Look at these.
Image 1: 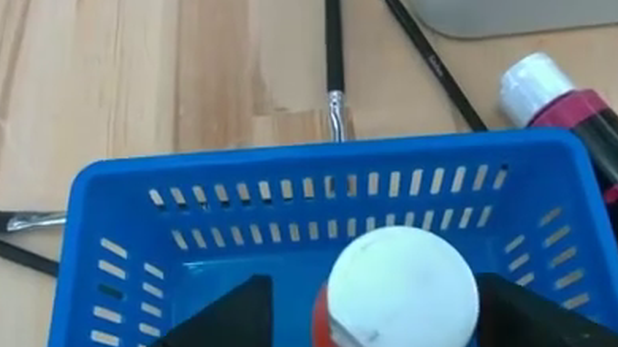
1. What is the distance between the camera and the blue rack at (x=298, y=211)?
It's 17.8 cm away.
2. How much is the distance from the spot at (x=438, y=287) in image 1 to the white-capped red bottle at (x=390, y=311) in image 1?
About 0.9 cm, straight-line.
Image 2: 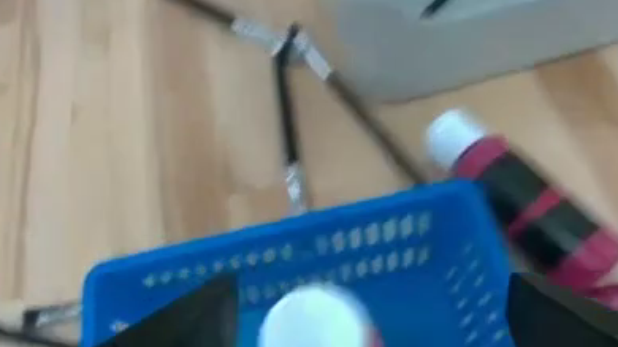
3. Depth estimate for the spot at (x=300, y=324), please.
Its depth is about 12.9 cm.
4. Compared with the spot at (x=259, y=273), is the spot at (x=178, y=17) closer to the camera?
no
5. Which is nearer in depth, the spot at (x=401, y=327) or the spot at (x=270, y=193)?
The spot at (x=401, y=327) is the nearer one.
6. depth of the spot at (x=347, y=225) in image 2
It's roughly 19.9 cm from the lens.
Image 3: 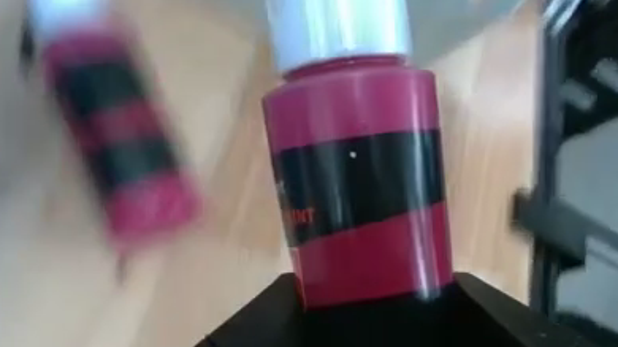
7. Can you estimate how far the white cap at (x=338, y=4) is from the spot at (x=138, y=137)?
I'd say 10.6 cm.
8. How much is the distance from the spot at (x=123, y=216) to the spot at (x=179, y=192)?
It's about 2.0 cm.
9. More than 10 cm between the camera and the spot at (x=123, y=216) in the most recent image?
yes
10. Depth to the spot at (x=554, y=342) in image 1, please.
Depth: 7.2 cm.
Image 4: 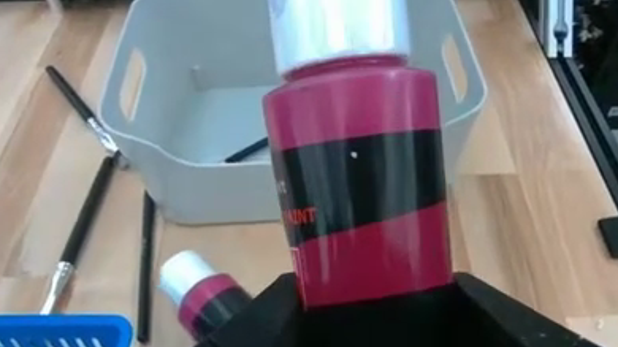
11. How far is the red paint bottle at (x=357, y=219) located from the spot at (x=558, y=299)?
~22.9 cm
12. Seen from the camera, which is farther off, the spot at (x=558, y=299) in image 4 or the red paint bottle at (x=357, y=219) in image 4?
It would be the spot at (x=558, y=299) in image 4.
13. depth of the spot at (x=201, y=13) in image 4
The camera is 34.8 cm from the spot at (x=201, y=13) in image 4.
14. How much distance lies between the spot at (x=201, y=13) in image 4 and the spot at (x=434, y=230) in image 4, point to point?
It comes to 29.7 cm.
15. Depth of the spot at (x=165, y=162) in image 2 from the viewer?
Close to 29.4 cm.
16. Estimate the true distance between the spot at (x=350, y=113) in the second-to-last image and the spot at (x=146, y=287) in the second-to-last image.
They're about 13.2 cm apart.
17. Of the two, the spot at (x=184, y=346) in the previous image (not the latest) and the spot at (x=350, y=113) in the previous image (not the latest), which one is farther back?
The spot at (x=184, y=346) in the previous image (not the latest) is deeper.
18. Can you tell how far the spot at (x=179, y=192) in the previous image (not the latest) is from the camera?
Its depth is about 17.4 cm.
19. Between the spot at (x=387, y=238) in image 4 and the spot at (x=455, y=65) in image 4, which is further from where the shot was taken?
That's the spot at (x=455, y=65) in image 4.
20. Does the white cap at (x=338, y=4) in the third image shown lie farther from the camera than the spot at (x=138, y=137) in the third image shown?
no
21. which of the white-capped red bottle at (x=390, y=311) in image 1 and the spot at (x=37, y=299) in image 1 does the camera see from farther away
It would be the spot at (x=37, y=299) in image 1.
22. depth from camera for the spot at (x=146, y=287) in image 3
It's 18.7 cm away.
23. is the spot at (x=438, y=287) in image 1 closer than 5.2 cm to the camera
no
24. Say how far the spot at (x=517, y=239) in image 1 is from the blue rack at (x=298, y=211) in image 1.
Estimated: 7.9 cm.
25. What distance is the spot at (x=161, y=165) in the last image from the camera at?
26.7 cm, roughly.
